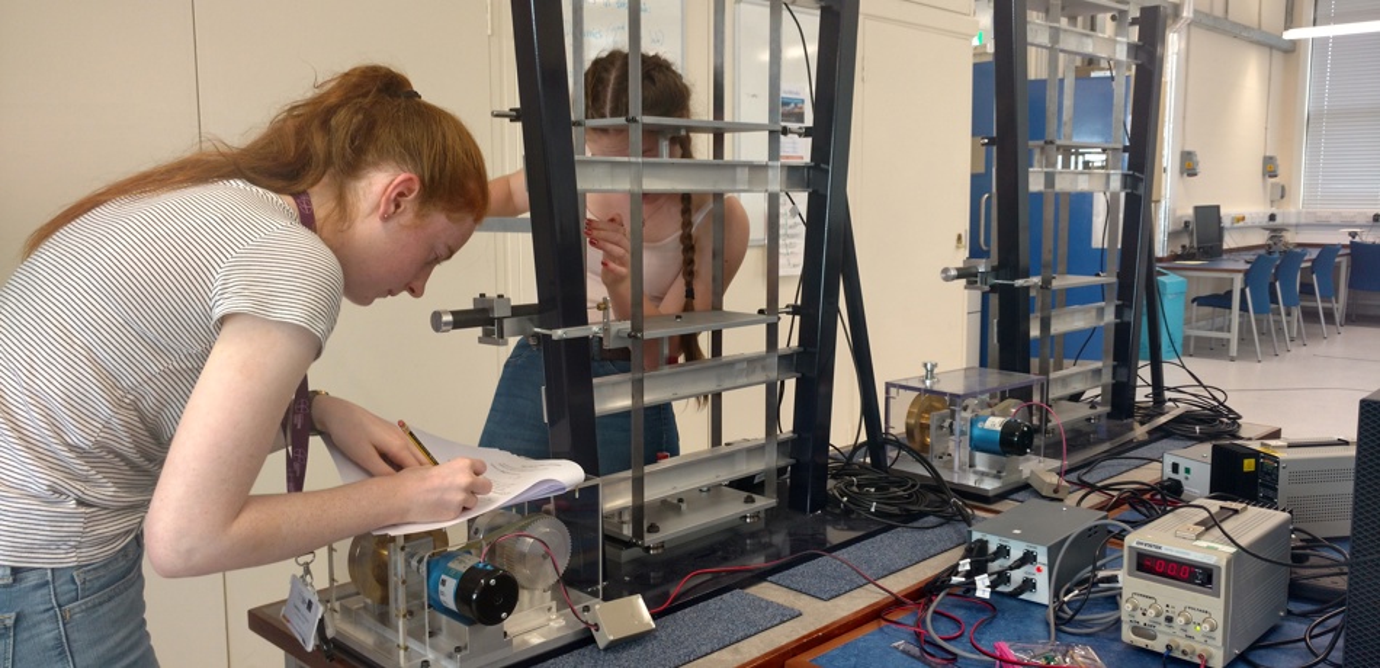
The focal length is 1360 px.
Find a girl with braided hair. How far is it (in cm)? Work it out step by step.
Position in the image: (613, 263)
Edge pixels: (602, 472), (671, 66)
Size in pixels = sqrt((671 - 602)^2 + (472 - 66)^2) = 412 px
Real size: about 65.0 cm
Depth = focal length * real size / size in pixels = 1360 * 65.0 / 412 = 214.6 cm
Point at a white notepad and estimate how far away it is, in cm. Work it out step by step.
Position in the image: (500, 472)
Edge pixels: (340, 475), (581, 478)
Size in pixels = sqrt((581 - 340)^2 + (478 - 475)^2) = 241 px
Real size: about 28.5 cm
Depth = focal length * real size / size in pixels = 1360 * 28.5 / 241 = 160.8 cm
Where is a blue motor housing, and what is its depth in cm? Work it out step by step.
Position in the image: (469, 588)
Edge pixels: (427, 571), (516, 606)
Size in pixels = sqrt((516 - 427)^2 + (606 - 571)^2) = 96 px
Real size: about 10.6 cm
Depth = focal length * real size / size in pixels = 1360 * 10.6 / 96 = 150.2 cm
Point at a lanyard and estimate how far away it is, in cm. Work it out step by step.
Position in the image: (301, 397)
Edge pixels: (295, 490), (304, 193)
Size in pixels = sqrt((304 - 295)^2 + (490 - 193)^2) = 297 px
Real size: about 34.6 cm
Depth = focal length * real size / size in pixels = 1360 * 34.6 / 297 = 158.4 cm
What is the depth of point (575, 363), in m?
1.766
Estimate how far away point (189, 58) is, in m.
2.618
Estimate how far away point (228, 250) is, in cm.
133.5
